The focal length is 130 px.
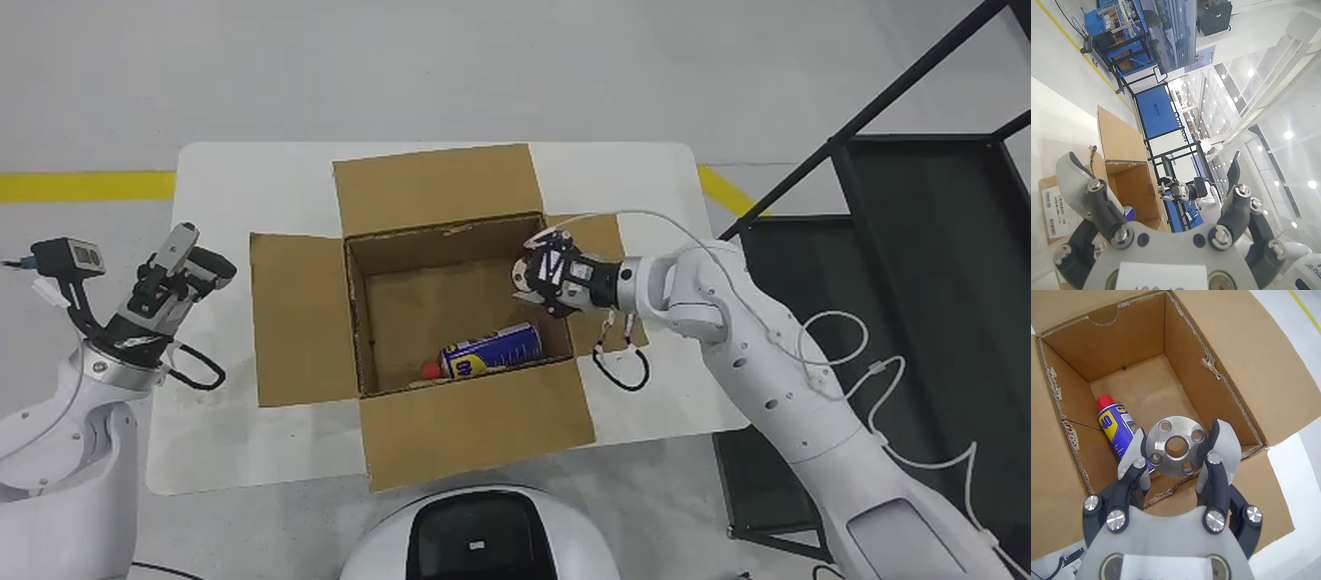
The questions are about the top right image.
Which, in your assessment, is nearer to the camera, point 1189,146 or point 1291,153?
point 1189,146

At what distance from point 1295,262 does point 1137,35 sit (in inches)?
131.50

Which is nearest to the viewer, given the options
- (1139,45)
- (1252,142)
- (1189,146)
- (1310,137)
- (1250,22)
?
(1189,146)

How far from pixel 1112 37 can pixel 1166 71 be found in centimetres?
117.8

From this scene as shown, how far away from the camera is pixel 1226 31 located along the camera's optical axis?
324.3 centimetres

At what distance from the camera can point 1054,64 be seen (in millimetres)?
1238

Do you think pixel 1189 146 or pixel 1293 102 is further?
pixel 1293 102

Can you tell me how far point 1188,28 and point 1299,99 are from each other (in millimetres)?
4486

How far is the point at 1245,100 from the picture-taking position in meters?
4.694

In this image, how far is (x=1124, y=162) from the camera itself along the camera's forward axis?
1.175ft

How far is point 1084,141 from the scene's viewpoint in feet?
1.420

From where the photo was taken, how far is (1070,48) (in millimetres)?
1600

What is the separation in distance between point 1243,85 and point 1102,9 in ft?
14.651

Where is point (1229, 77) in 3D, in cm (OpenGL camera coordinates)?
(186.4, 234.4, -462.1)

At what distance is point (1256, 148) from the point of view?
530.3cm

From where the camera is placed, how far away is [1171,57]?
2.595 metres

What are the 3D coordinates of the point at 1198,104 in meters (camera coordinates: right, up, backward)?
(0.848, 1.545, -5.095)

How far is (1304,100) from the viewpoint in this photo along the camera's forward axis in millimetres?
4251

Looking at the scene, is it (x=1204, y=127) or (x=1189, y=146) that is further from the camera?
(x=1204, y=127)

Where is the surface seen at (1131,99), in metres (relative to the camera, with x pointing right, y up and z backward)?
(-1.259, 1.283, -3.673)

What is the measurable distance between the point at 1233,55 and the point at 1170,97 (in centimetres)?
218.9

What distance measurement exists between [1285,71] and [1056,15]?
5.720 metres

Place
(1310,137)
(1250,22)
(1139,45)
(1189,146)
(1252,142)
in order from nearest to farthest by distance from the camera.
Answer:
(1189,146), (1139,45), (1250,22), (1310,137), (1252,142)
